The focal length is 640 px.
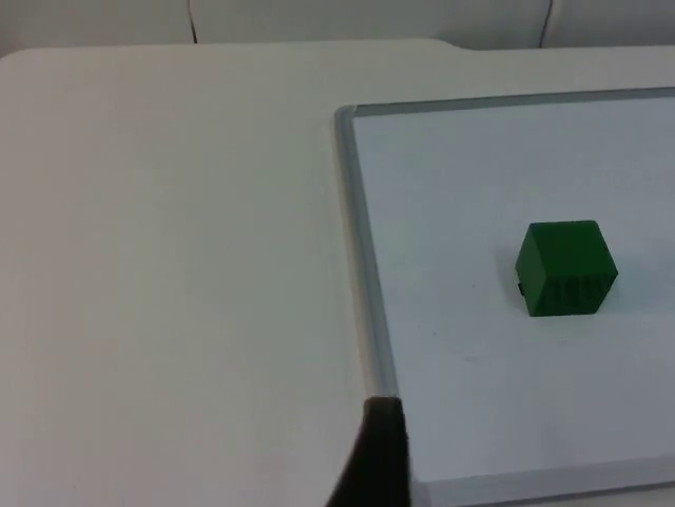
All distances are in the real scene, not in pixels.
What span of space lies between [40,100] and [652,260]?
582mm

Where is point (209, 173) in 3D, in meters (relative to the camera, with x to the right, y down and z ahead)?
(-0.119, -0.082, 0.583)

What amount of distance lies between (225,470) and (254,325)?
0.359 feet

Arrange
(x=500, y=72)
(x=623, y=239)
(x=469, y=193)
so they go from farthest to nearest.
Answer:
(x=500, y=72) → (x=469, y=193) → (x=623, y=239)

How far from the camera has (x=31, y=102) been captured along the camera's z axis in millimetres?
646

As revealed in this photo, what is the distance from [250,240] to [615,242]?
29.8 centimetres

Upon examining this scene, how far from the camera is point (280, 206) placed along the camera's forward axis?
557 millimetres

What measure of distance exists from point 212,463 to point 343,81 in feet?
1.387

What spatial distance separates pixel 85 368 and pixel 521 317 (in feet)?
1.031

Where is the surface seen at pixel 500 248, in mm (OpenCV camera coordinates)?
(129, -13, 526)

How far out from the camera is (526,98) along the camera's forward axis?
2.150ft

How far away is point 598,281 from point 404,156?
223 mm

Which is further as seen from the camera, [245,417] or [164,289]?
[164,289]

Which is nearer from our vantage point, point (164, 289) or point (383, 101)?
point (164, 289)

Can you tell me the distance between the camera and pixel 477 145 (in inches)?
24.04

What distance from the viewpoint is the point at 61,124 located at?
62.5cm

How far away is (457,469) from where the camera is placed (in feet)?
1.338

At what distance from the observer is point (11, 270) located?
50.7 centimetres

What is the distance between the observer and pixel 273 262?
51.7 centimetres

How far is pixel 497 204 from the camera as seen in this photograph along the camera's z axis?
0.559m

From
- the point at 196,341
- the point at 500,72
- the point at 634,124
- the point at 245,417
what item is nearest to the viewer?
the point at 245,417

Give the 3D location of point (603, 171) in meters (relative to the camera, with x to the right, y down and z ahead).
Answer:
(0.236, -0.084, 0.586)

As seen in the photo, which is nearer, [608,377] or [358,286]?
[608,377]
